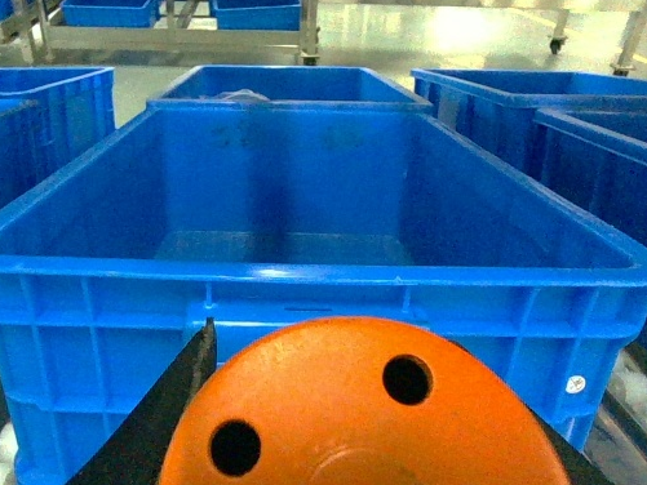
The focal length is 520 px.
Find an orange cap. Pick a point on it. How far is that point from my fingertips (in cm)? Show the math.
Where the fingertips would meet: at (308, 347), depth ≈ 10.1 cm
Orange cap: at (357, 437), depth ≈ 6.2 cm
Ahead = object depth - fingertip depth = 6.2 - 10.1 = -3.9 cm
Right of the fingertips ≈ 0.2 cm
Down from the fingertips ≈ 0.2 cm
Distance = sqrt(ahead^2 + right^2 + down^2) = sqrt((-3.9)^2 + 0.2^2 + 0.2^2) = 3.9 cm
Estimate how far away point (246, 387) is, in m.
0.07
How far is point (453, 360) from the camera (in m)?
0.07
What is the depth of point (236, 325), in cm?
21.3
